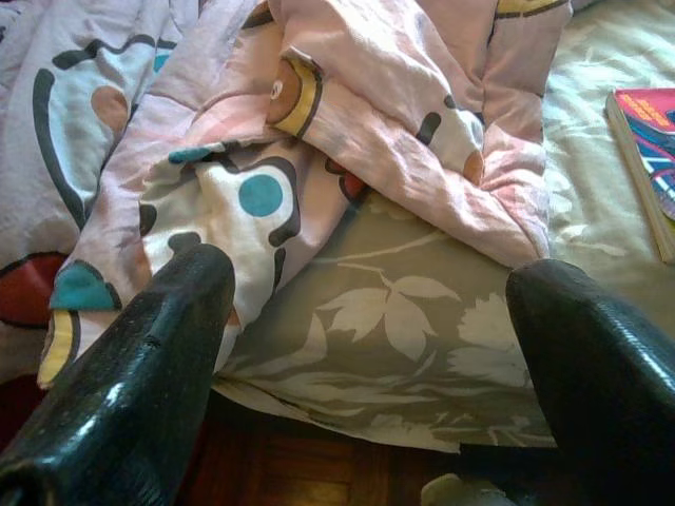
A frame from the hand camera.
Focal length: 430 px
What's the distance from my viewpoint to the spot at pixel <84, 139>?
290 mm.
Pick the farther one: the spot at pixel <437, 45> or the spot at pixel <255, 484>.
The spot at pixel <255, 484>.
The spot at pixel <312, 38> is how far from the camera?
267 mm.
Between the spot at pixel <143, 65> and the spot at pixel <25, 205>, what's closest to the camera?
The spot at pixel <25, 205>.
